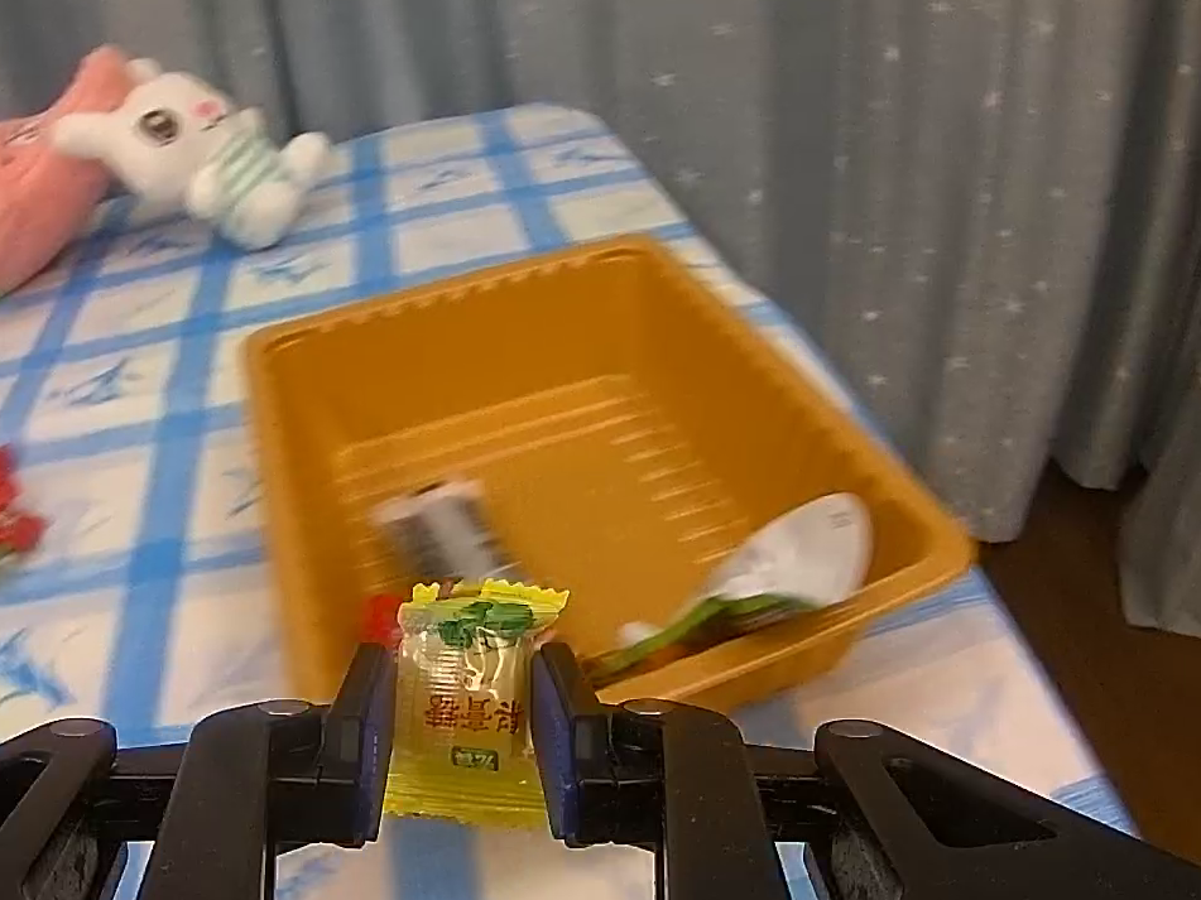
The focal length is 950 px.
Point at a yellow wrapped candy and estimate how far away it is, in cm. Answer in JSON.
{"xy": [474, 698], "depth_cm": 13.1}
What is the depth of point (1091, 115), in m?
0.87
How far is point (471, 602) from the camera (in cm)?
14.1
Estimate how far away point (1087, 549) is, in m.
1.24
